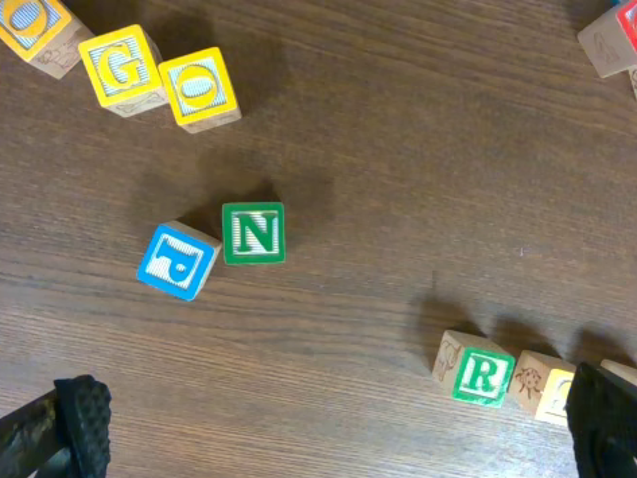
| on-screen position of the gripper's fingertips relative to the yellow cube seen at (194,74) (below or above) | below |
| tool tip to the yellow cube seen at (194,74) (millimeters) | 170 |
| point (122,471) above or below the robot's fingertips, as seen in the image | below |
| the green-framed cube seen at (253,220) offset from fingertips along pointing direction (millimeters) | 129 |
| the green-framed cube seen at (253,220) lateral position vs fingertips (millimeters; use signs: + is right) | -34 |
